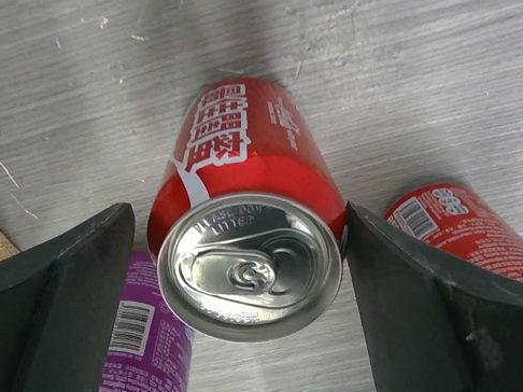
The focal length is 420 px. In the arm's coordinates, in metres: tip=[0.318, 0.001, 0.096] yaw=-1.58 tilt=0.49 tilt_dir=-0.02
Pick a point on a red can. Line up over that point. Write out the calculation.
Red can: at (246, 221)
Going straight down, the gripper lands at: (236, 212)
Offset right in the image ≈ 0.003 m
Offset up in the image ≈ 0.016 m (as if seen from straight overhead; perspective puts the point's pixel below the landing spot)
Image right, in the arm's axes = (cos(yaw), sin(yaw)) = (cos(-1.58), sin(-1.58)) = (-0.009, -1.000)
Image up, in the arm's axes = (-sin(yaw), cos(yaw)) = (1.000, -0.009)
Move = offset right × image right + offset up × image up = 0.003 × (-0.009, -1.000) + 0.016 × (1.000, -0.009) = (0.016, -0.003) m
Target = tip + move = (0.318, 0.001) + (0.016, -0.003) = (0.334, -0.002) m
Distance to move = √(0.016² + (-0.003)²) = 0.016 m
Already lined up (within 0.02 m)? 0.016 < 0.02, so yes
